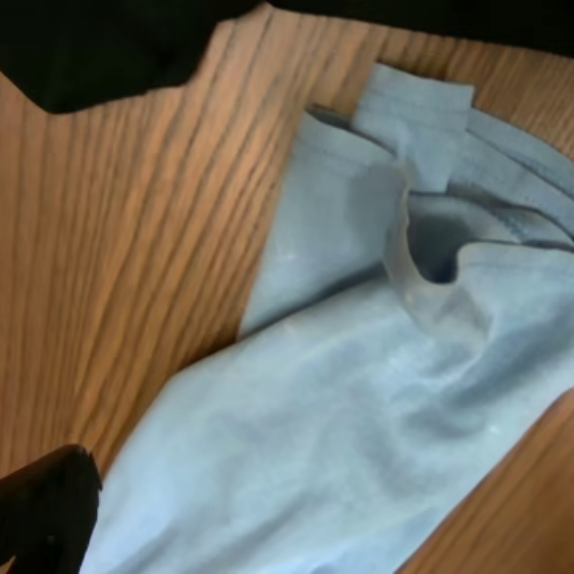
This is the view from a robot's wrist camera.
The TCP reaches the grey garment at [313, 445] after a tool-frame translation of 1.3 centimetres left, 10.8 centimetres down and 12.8 centimetres forward.
